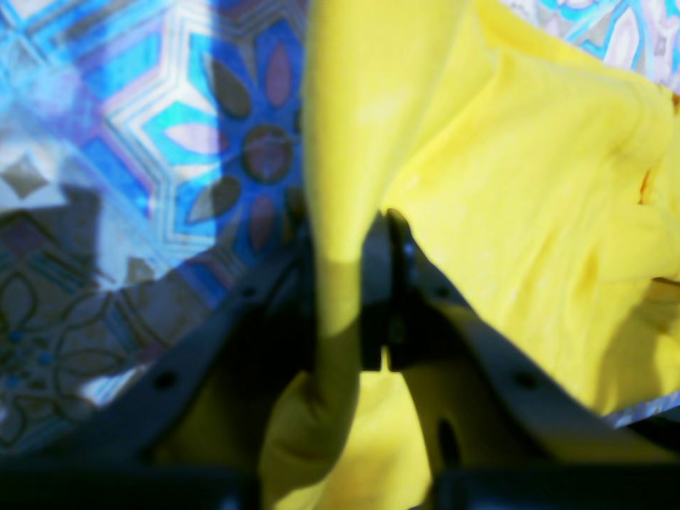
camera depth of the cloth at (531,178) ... 0.169 metres.
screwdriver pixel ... No screwdriver in this image.
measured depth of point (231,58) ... 0.108 metres.
